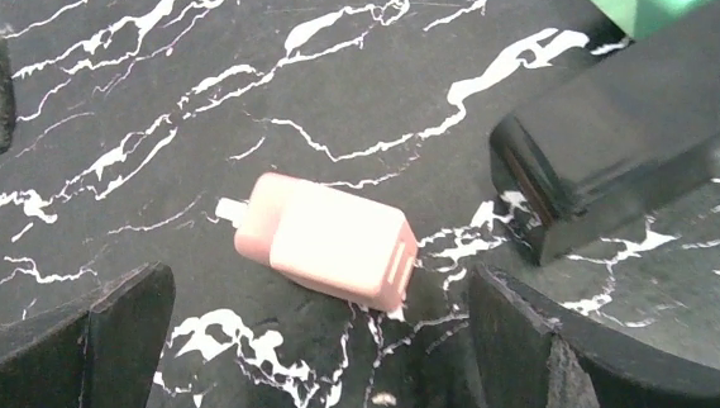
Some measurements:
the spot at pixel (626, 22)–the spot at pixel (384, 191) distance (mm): 92
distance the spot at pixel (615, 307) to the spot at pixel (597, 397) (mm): 101
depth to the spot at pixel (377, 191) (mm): 195
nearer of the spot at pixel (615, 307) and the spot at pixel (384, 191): spot at pixel (615, 307)
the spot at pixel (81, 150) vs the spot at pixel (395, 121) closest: spot at pixel (395, 121)
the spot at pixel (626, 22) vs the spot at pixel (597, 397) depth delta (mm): 92
